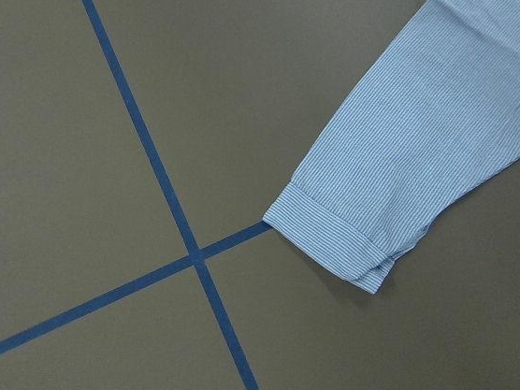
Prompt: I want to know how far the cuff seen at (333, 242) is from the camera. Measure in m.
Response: 0.381

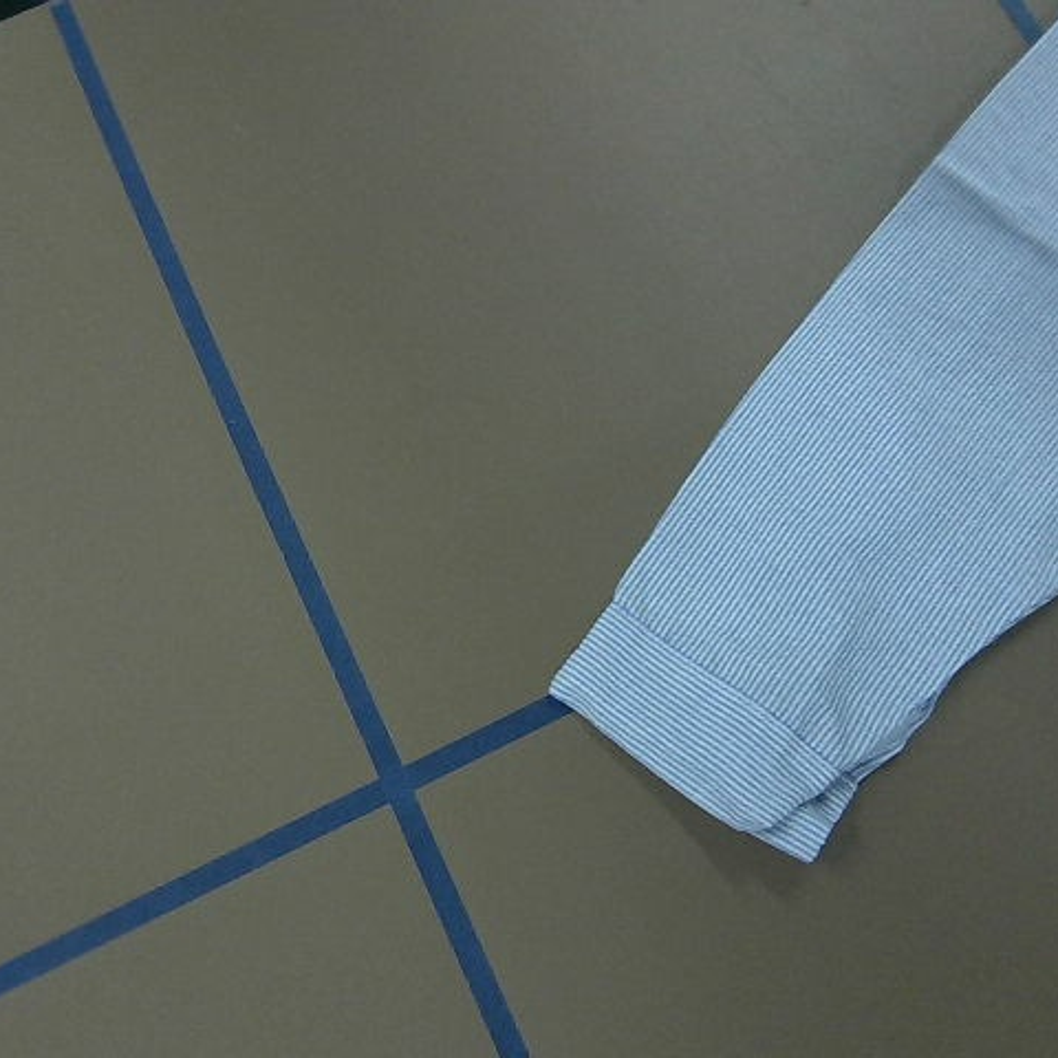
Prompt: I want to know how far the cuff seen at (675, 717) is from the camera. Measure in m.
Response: 0.391

